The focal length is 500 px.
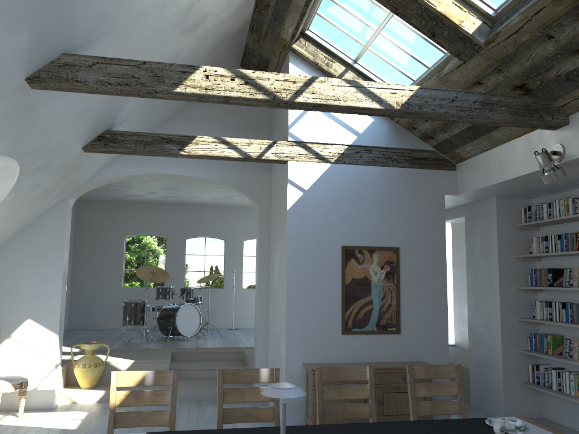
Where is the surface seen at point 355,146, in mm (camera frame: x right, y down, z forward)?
(827, -876, 6240)

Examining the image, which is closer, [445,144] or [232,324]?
[445,144]

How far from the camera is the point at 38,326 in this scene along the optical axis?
21.1 feet

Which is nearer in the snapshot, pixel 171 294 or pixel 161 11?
pixel 161 11

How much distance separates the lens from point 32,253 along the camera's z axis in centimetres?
654

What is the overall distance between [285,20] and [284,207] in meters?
2.15

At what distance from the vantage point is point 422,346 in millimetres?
6074

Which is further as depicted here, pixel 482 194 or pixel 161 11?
pixel 482 194

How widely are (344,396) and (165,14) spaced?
3.54 m

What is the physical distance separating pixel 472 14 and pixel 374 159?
225 centimetres

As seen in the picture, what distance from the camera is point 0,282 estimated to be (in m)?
6.42

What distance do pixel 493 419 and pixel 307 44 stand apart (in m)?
4.66

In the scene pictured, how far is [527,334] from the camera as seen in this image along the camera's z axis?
20.9 ft

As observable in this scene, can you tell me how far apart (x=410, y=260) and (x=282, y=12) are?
10.8 ft

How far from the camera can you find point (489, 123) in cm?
454

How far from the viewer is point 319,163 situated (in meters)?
6.10

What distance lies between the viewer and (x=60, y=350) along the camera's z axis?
6.59 meters

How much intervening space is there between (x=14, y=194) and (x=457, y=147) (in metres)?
5.07

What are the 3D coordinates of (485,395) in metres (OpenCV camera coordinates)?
(2.57, 2.35, 6.57)

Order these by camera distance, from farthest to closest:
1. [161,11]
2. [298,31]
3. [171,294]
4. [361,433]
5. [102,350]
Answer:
[171,294] → [102,350] → [298,31] → [161,11] → [361,433]

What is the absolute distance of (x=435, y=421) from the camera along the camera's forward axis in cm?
332

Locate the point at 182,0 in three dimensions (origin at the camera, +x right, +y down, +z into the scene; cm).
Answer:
(-94, -191, 441)

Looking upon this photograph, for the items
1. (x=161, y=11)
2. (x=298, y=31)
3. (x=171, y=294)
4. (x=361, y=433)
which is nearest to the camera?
(x=361, y=433)
